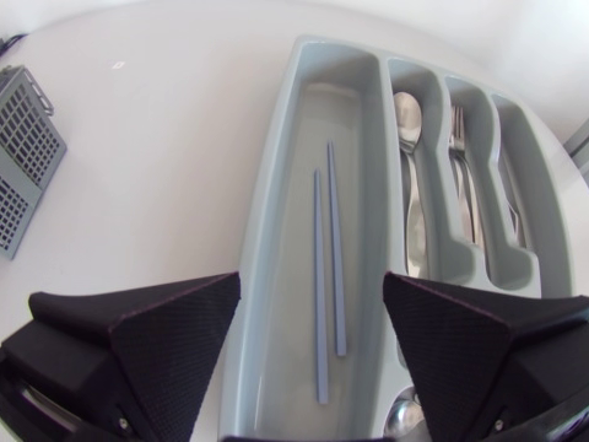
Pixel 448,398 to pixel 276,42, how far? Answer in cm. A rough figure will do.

40 centimetres

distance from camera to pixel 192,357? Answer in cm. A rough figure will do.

7 centimetres

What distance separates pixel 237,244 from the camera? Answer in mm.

201 millimetres

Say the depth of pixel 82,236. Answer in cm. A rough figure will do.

19 centimetres

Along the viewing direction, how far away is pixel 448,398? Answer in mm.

62 millimetres

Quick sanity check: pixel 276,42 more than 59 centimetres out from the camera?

nope

